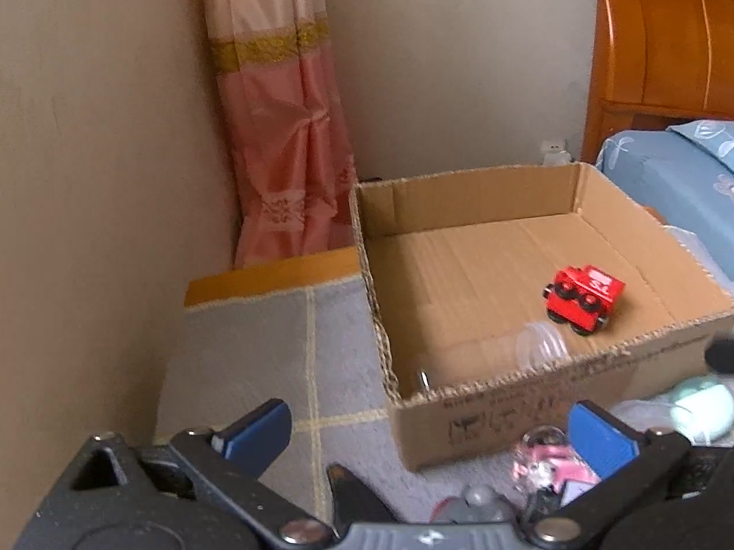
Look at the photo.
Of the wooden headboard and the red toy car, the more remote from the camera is the wooden headboard.
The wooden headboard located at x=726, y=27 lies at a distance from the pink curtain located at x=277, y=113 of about 50.6 in.
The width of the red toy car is 2.1 in.
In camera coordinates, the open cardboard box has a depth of 9.9 in.
